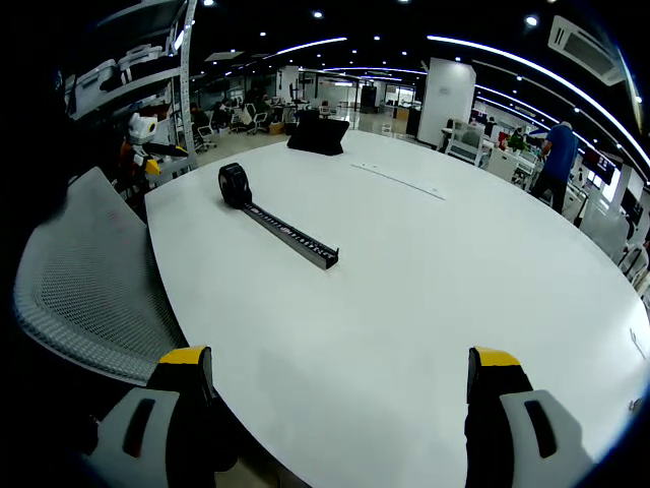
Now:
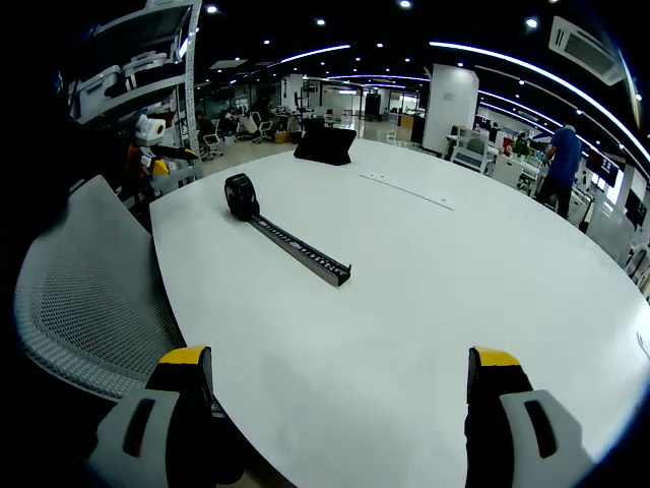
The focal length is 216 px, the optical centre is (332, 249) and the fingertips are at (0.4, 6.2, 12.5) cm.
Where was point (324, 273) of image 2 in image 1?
[313, 257]
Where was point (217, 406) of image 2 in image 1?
[217, 395]
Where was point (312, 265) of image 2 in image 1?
[302, 250]
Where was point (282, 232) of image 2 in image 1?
[274, 218]
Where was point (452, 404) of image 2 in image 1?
[451, 403]
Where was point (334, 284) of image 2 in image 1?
[322, 267]
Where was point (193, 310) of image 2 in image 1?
[190, 303]
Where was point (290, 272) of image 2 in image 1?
[283, 260]
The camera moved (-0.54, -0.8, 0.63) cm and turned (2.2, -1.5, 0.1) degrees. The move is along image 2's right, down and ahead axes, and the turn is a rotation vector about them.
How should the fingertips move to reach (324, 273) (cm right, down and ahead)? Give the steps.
Same point in image 1: (313, 257)
Lens distortion: small
With the camera's turn undone = (313, 257) rotated by (-2.2, 1.5, -0.1) degrees = (319, 265)
Parallax in y = 265 - 273 = -8 px, too small to triangulate
Depth by eye ≈ 29.2 cm
Right of the camera ≈ -1.1 cm
Down from the camera ≈ 3.4 cm
From the fingertips = (right, down, depth) - fingertips = (-1.1, 3.4, 29.2) - (0.4, 6.2, 12.5) = (-1.5, -2.8, 16.7) cm
Is that point where the fingertips would close? no
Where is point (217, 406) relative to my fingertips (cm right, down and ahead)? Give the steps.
Same point in image 1: (217, 395)
Lens distortion: too large to triangulate
Depth by eye ≈ 15.3 cm
Right of the camera ≈ -11.8 cm
Down from the camera ≈ 16.1 cm
From the fingertips = (right, down, depth) - fingertips = (-11.8, 16.1, 15.3) - (0.4, 6.2, 12.5) = (-12.2, 9.9, 2.8) cm
Is that point where the fingertips would close? no
